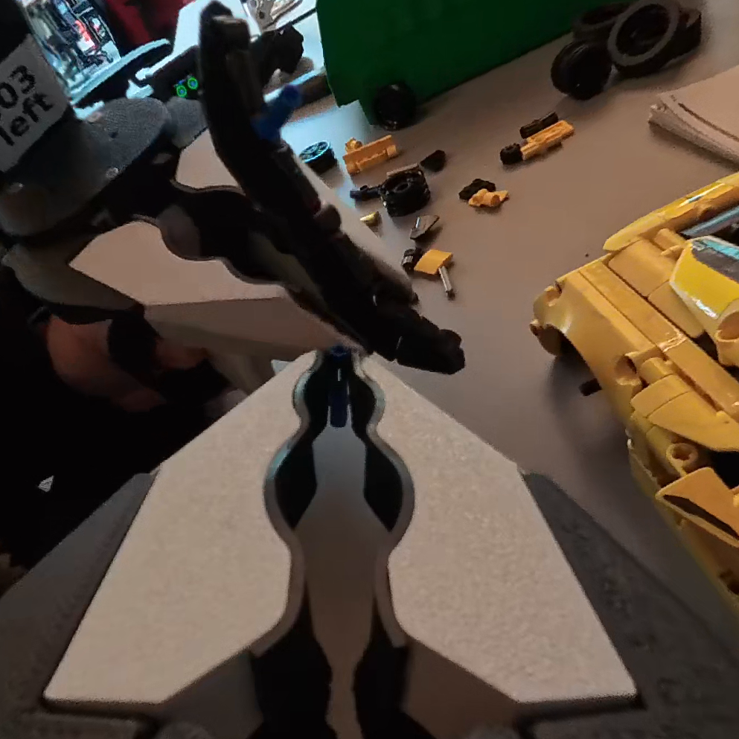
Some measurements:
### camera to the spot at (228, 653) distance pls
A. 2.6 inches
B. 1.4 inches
A

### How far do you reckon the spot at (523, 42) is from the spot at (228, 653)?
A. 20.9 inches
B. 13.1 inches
A

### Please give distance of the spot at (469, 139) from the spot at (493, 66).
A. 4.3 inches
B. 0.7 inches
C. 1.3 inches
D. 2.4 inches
A

